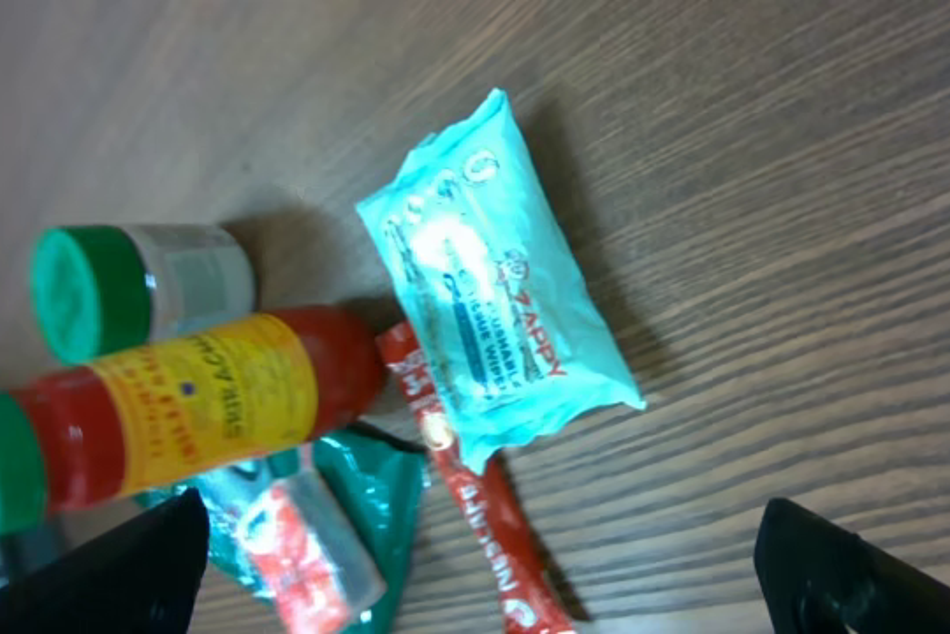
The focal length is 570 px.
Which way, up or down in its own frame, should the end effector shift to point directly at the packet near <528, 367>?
down

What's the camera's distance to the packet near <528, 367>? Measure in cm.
19.2

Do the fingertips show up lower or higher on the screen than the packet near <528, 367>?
Lower

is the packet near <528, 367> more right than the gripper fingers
Yes

